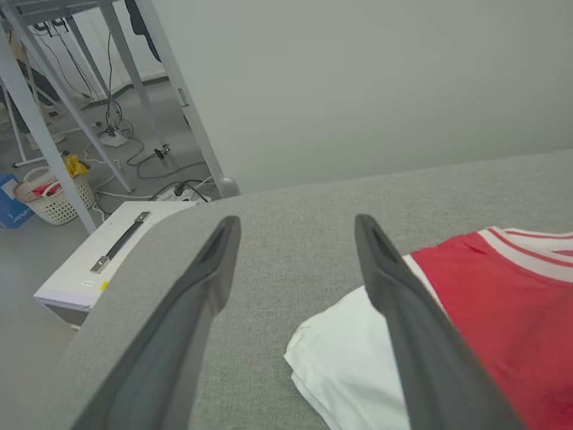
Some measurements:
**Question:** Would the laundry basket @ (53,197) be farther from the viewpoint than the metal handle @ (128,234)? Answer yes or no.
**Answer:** yes

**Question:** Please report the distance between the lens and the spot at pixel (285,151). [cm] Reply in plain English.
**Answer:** The z-distance from the camera to the spot at pixel (285,151) is 61.2 cm.

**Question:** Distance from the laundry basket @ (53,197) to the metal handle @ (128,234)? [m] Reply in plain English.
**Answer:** Straight-line distance, the metal handle @ (128,234) to the laundry basket @ (53,197): 0.624 m.

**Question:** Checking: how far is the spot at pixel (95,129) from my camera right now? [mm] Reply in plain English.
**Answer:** The spot at pixel (95,129) lies at roughly 1917 mm from the camera.

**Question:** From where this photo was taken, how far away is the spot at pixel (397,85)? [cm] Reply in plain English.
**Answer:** The camera is separated from the spot at pixel (397,85) by 49.3 cm.

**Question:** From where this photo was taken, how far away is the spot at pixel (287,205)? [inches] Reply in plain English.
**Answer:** The distance between the lens and the spot at pixel (287,205) is 14.5 in.

